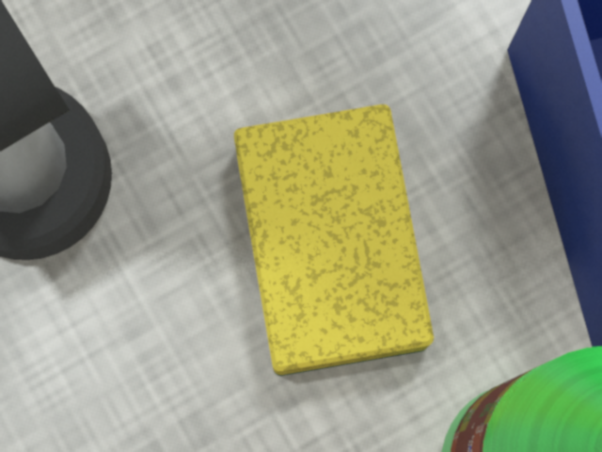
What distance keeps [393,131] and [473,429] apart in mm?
161

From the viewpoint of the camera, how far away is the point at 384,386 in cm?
66.7

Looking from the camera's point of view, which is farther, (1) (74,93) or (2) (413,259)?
(1) (74,93)

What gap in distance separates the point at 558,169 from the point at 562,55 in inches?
2.87

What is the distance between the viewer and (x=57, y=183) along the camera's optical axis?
2.107ft

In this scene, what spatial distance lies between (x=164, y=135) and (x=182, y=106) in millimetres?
16

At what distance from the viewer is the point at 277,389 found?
66.6 cm

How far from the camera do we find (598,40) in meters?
0.694

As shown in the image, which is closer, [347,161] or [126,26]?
[347,161]

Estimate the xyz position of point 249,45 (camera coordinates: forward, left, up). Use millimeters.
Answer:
(696, 25, 88)

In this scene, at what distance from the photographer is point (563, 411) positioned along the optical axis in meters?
0.450

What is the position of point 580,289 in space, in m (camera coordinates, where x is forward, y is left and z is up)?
(0.664, -0.130, -0.030)

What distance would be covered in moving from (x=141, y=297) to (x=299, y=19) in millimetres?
156

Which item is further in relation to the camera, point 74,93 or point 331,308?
point 74,93

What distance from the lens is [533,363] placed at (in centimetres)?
66.9

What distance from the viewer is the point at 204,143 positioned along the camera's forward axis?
0.687 meters

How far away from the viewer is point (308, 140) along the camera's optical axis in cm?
65.3
